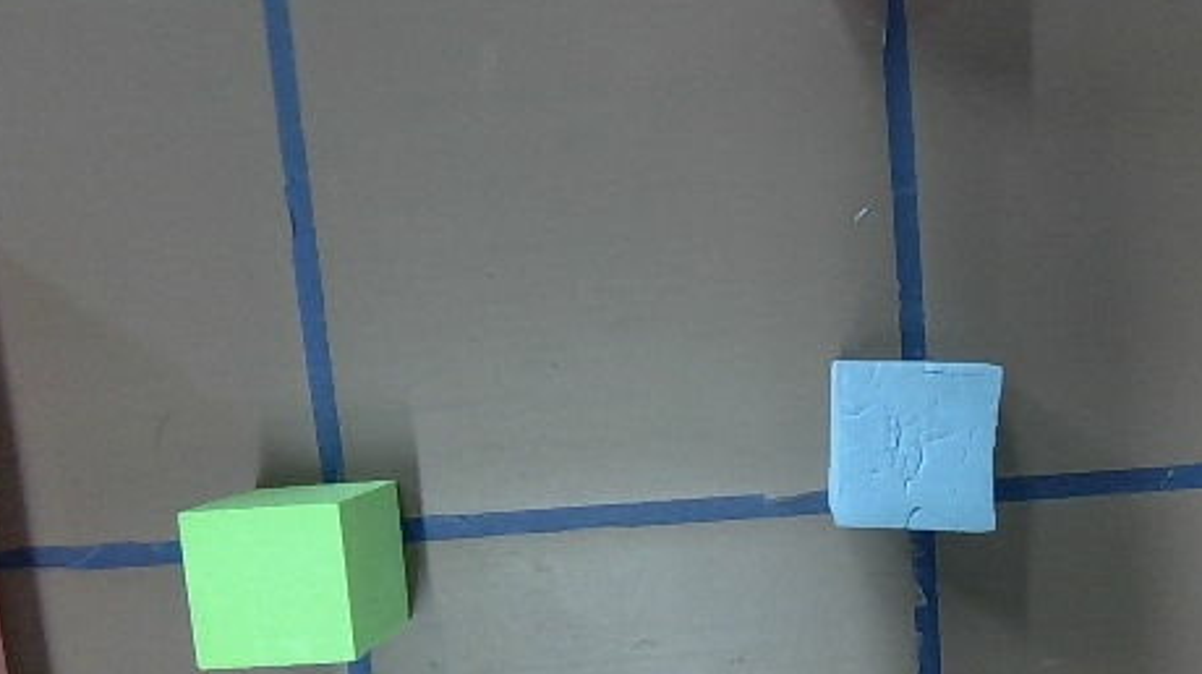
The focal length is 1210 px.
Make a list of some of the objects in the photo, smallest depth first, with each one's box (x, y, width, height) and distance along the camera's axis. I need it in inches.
- light blue cube: [828, 361, 175, 172], 16.9 in
- green cube: [178, 481, 230, 188], 17.3 in

